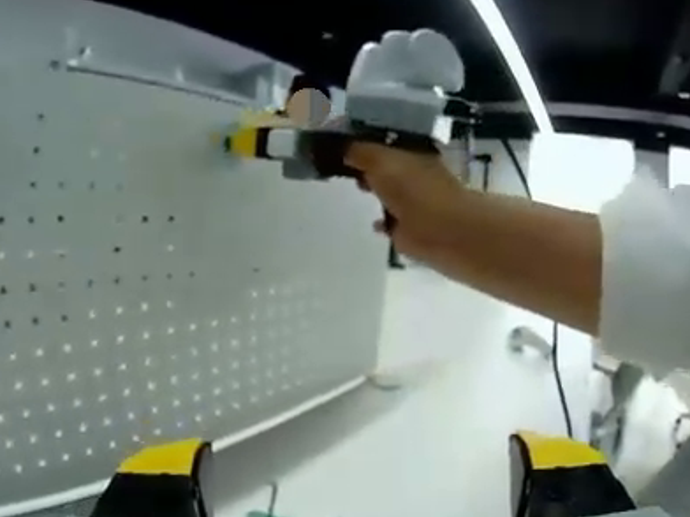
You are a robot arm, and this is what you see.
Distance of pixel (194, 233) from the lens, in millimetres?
about 328 mm
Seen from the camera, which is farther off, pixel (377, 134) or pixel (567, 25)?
pixel (567, 25)
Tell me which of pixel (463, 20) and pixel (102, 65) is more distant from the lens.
pixel (463, 20)
